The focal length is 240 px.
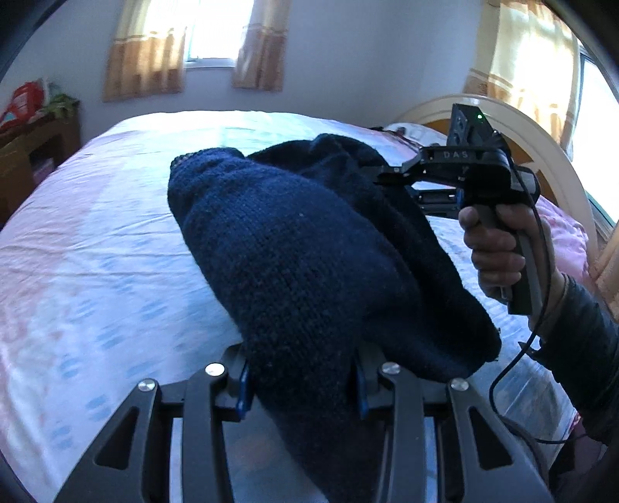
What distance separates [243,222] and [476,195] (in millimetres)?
229

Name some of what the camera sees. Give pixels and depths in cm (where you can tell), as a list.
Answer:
- dark blue knitted garment (310, 251): 9.4 cm
- bed (97, 232)
- curved headboard (542, 154)

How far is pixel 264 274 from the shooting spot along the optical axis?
0.091m

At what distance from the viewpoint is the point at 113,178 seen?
1.215 feet

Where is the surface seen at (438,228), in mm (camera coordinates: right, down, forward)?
(314, -80, 483)

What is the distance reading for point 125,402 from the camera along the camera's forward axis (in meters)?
0.048

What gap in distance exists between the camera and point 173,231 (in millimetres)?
291

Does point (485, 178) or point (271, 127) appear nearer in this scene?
point (485, 178)

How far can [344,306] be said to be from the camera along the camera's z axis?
0.090 m

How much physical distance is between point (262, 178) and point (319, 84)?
7.179ft

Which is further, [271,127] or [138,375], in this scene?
[271,127]

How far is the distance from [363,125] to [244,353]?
2.491 meters

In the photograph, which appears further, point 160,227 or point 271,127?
point 271,127

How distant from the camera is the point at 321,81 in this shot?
1.638 m

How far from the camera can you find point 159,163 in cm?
44.2

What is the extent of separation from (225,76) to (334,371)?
2135mm

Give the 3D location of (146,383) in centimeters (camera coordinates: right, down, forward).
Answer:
(-5.5, 4.2, 6.1)

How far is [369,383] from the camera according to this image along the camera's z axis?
0.071m
